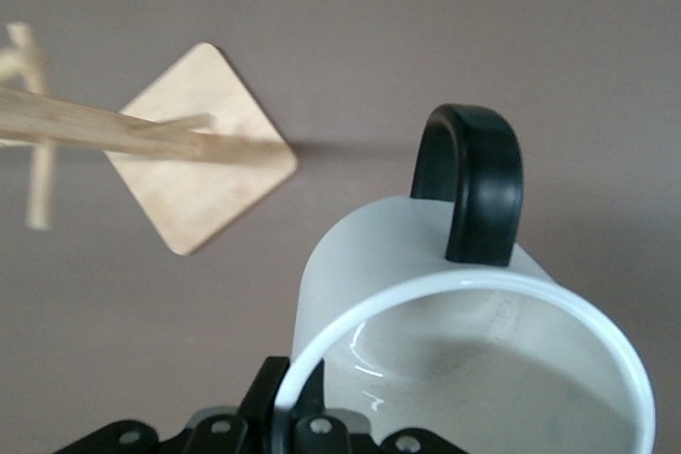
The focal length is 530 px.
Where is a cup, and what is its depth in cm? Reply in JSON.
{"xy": [450, 337], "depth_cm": 19.4}
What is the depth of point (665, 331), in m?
0.46
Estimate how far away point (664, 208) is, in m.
0.45
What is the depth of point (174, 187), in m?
0.53
